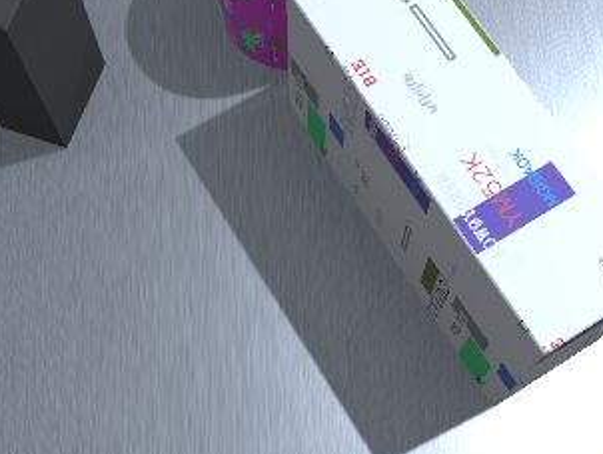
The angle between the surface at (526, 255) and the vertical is 90 deg.
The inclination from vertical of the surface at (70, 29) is 0 deg.
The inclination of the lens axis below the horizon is 70 deg.
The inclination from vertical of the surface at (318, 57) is 0 deg.
